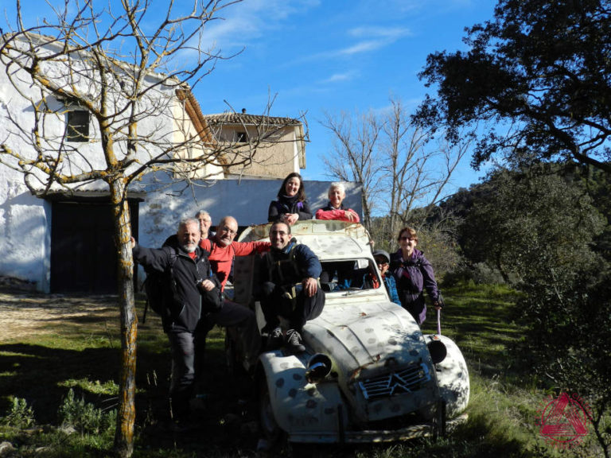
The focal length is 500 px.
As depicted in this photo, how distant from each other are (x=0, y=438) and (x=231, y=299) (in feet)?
8.90

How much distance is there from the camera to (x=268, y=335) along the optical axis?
494 cm

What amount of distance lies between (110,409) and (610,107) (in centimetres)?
1054

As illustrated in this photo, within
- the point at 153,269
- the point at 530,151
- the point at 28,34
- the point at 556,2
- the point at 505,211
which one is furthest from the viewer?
the point at 505,211

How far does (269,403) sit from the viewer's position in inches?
178

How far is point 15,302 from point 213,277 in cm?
931

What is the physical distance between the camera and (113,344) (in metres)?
7.82

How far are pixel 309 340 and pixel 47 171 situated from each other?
2688 millimetres

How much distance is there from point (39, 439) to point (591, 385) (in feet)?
15.4

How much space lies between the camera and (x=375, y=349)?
4.29 meters

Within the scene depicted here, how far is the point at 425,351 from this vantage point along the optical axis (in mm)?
4418

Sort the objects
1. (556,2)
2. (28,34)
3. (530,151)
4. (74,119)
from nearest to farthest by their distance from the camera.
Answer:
(28,34)
(556,2)
(530,151)
(74,119)

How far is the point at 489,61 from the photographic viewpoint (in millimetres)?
11445

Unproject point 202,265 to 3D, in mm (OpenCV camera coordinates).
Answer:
(-1030, 370, 5004)

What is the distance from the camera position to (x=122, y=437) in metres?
4.05

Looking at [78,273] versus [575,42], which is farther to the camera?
[78,273]

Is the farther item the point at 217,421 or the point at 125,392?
the point at 217,421

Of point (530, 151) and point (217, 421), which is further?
point (530, 151)

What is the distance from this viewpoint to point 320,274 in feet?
18.1

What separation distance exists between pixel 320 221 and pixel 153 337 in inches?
160

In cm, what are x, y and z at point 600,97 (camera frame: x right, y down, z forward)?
(592, -265, 1005)

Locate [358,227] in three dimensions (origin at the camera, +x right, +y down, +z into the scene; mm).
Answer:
(668, -25, 6324)

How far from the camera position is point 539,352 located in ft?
13.7
